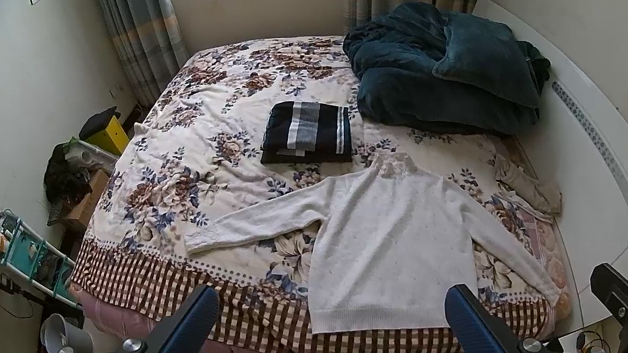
Query: I want to know how far the folded dark striped garment at (307,133) is from the beige garment at (528,187).
Result: 73.4 cm.
Query: I want to know how far the floral bed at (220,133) is from the white long-sleeved sweater at (391,241).
Result: 70.3 cm.
Query: How wide should I open the fingers to get around the folded dark striped garment at (307,133)?
Result: 26.9 cm.
Query: please estimate depth for the folded dark striped garment at (307,133)
Result: 81.7 cm.
